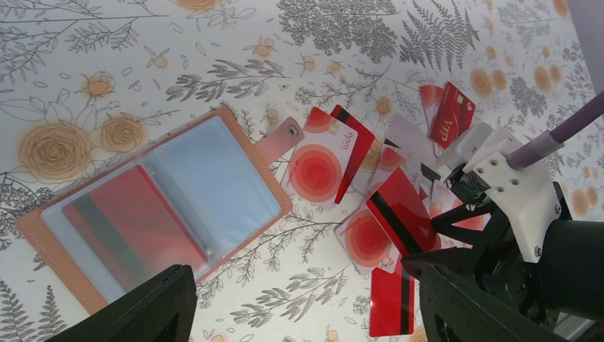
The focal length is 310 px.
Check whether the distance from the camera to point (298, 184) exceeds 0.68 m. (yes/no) no
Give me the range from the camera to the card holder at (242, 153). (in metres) 0.252
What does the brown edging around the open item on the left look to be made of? It looks like leather or faux leather with stitching.
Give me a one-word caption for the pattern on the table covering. Botanical
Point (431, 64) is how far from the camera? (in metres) 0.372
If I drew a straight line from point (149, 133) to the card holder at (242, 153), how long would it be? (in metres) 0.071
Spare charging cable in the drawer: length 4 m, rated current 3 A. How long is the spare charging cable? 4 m
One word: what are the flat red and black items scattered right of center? Cards
